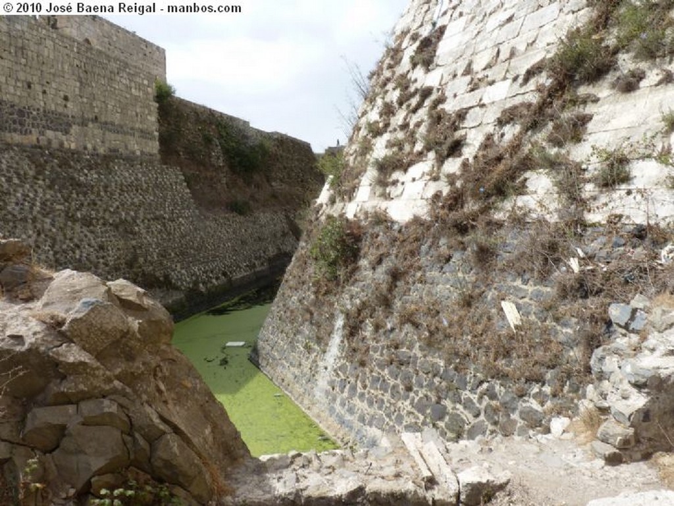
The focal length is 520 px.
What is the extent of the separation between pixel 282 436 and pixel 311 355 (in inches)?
61.4

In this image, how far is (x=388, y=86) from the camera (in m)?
9.79

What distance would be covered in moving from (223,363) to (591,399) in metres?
7.74

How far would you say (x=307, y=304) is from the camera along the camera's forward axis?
9.12 meters

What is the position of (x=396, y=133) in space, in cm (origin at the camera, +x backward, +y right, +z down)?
(-879, 101, -204)

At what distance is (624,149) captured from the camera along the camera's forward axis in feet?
17.2

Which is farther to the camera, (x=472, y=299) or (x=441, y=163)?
(x=441, y=163)

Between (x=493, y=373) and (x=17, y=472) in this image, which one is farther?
(x=493, y=373)

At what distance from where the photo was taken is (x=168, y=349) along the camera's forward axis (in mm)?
4160

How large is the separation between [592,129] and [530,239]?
4.78 ft

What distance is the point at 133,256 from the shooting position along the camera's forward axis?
14422 mm

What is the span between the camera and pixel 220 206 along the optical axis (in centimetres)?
2061

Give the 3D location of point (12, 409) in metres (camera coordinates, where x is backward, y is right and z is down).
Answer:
(-3.13, -1.97, 0.95)

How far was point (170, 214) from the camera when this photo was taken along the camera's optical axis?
16.9 meters

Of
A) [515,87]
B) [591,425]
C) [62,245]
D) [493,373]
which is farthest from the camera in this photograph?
[62,245]

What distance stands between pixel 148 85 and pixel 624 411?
16437mm

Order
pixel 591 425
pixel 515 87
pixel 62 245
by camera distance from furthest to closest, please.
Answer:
pixel 62 245, pixel 515 87, pixel 591 425

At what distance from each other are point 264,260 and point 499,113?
52.5 ft

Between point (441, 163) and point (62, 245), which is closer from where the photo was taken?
point (441, 163)

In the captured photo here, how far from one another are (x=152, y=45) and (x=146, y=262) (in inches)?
501

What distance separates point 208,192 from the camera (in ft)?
66.5

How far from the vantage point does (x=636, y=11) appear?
18.9 ft

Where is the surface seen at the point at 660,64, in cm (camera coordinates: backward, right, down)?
(-545, 341, -199)
